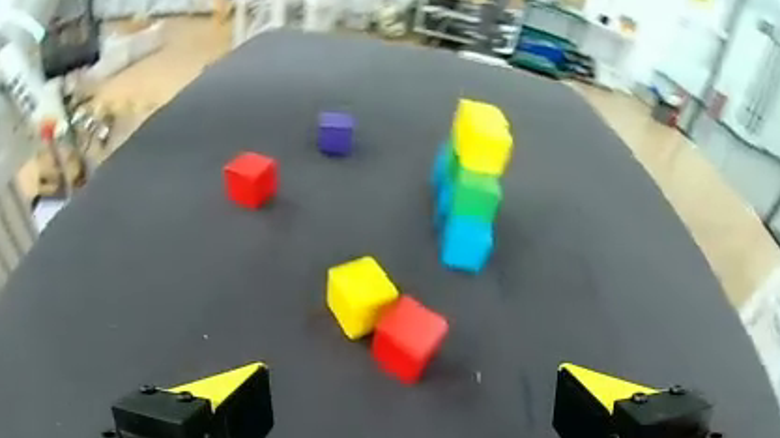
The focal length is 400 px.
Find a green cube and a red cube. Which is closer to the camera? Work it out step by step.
Green cube: at (476, 189), depth ≈ 27.5 cm
Red cube: at (408, 334), depth ≈ 20.6 cm
Comparison: 20.6 < 27.5
Closer: red cube
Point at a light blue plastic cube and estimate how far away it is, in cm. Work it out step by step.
Position in the image: (466, 244)
Endpoints: (462, 270), (471, 218)
Size in the image = √((471 - 462)² + (270 - 218)²) = 53 px
Real size ≈ 3.9 cm
Depth = focal length · real size / size in the image = 400 · 3.9 / 53 = 29.4 cm
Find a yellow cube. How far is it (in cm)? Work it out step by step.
Position in the image: (363, 291)
Endpoints: (332, 312), (387, 275)
Size in the image = √((387 - 332)² + (312 - 275)²) = 66 px
Real size ≈ 3.9 cm
Depth = focal length · real size / size in the image = 400 · 3.9 / 66 = 23.6 cm
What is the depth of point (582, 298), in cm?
30.1
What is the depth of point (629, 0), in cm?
373.6
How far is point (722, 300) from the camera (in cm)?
34.5
